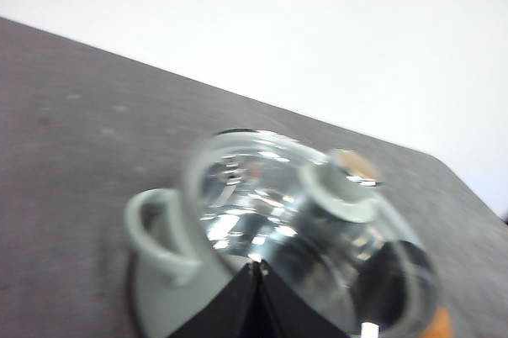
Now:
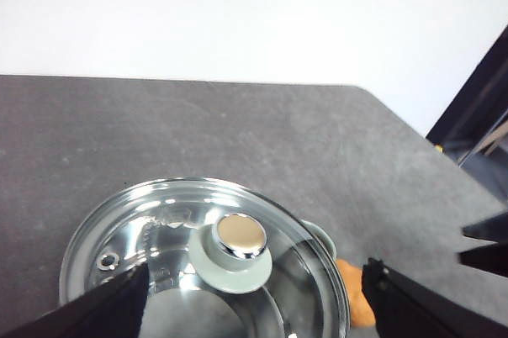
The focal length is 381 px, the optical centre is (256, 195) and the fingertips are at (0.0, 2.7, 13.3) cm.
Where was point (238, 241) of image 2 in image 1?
[356, 171]
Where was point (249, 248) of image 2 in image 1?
[364, 178]
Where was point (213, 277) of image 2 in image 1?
[324, 199]
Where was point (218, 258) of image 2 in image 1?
[335, 183]
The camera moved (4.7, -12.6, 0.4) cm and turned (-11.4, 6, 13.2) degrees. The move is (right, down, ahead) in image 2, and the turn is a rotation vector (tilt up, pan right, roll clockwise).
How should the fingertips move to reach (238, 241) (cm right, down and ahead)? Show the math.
In image 1: (356, 171)
Lens distortion: small
Corrected for the turn = (356, 171) rotated by (11.4, -6, -13.2) degrees = (301, 76)
Shift in y = 76 - 241 = -165 px
Pixels from centre = 76 - 195 = -119 px
Depth = (focal length * move down - pixels from centre * move ahead) / shift = (381 * (-12.6) - (-119) * 0.4) / (-165) = (-4800.6 - (-47.6)) / (-165) = -4753 / (-165) = 28.8 cm
Right of the camera = (x - centre x) * depth / focal length = (238 - 256) * 28.8 / 381 = -1.4 cm
Down from the camera = (y - centre y) * depth / focal length = (241 - 195) * 28.8 / 381 = 3.5 cm
From the fingertips = (right, down, depth) - fingertips = (-1.4, 3.5, 28.8) - (0.0, 2.7, 13.3) = (-1.4, 0.8, 15.5) cm
If I closed now, would that point be between the fingertips? no
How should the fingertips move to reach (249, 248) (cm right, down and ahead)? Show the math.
In image 1: (364, 178)
Lens distortion: small
Corrected for the turn = (364, 178) rotated by (11.4, -6, -13.2) degrees = (310, 82)
Shift in y = 82 - 248 = -166 px
Pixels from centre = 82 - 195 = -113 px
Depth = (focal length * move down - pixels from centre * move ahead) / shift = (381 * (-12.6) - (-113) * 0.4) / (-166) = (-4800.6 - (-45.2)) / (-166) = -4755.4 / (-166) = 28.6 cm
Right of the camera = (x - centre x) * depth / focal length = (249 - 256) * 28.6 / 381 = -0.5 cm
Down from the camera = (y - centre y) * depth / focal length = (248 - 195) * 28.6 / 381 = 4.0 cm
From the fingertips = (right, down, depth) - fingertips = (-0.5, 4.0, 28.6) - (0.0, 2.7, 13.3) = (-0.5, 1.3, 15.3) cm
If I closed now, would that point be between the fingertips? no
